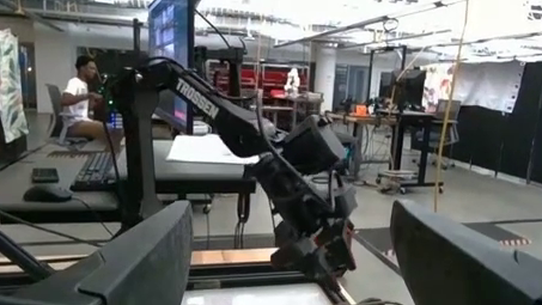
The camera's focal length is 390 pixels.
> The spot at pixel <286, 93> — depth? Answer in cm.
603
> So how far away from us is the spot at pixel <34, 207> in this picture? Answer in cm.
103
> Estimate the depth separation of the spot at pixel <352, 1> relative to the spot at pixel <376, 290>. Answer in cm.
289
> Guess how far the spot at pixel <339, 263> is from the lens. Answer in cm.
61
> What's the length of the vector from the spot at pixel <352, 1> to the spot at pixel <379, 77>? Answer in cm.
123
> Report the depth value at the spot at pixel <446, 267>. Answer in cm.
8
